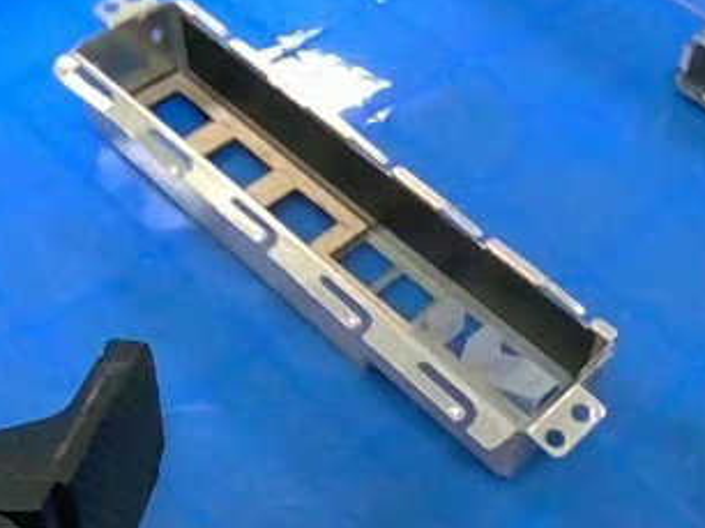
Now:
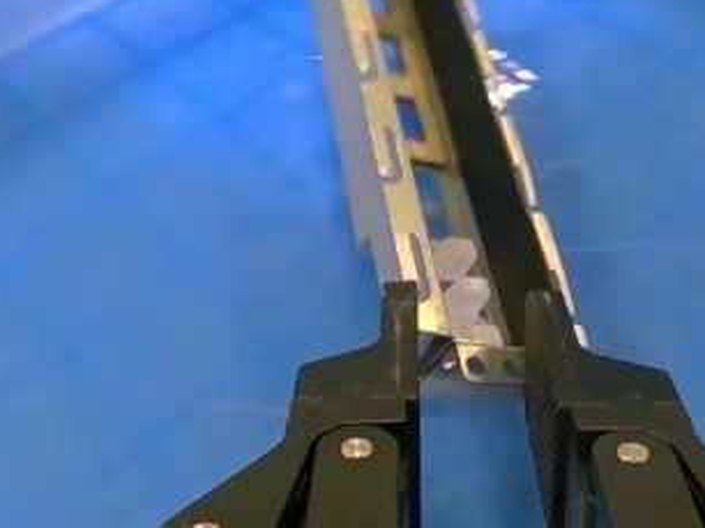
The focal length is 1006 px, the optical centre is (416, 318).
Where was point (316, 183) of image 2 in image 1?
[92, 165]
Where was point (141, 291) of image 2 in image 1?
out of view
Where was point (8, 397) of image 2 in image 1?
out of view
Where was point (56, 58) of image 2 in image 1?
out of view
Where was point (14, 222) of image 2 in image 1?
out of view
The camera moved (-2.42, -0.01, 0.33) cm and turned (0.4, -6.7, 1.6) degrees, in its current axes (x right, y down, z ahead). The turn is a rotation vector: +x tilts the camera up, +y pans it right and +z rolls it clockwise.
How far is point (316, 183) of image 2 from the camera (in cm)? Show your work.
In image 1: (92, 165)
Lens distortion: small
With the camera's turn undone = (92, 165) rotated by (-0.4, 6.7, -1.6) degrees = (214, 184)
Parallax in x = 214 - 316 = -102 px
Pixels from centre = 214 - 416 = -202 px
Depth = (focal length · move right - pixels from centre · move ahead) / parallax = (1006 · (-2.42) - (-202) · 0.33) / (-102) = (-2434.52 - (-66.66)) / (-102) = -2367.86 / (-102) = 23.2 cm
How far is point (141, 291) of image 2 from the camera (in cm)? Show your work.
In image 1: out of view, so can't triangulate
Depth by eye ≈ 21.2 cm
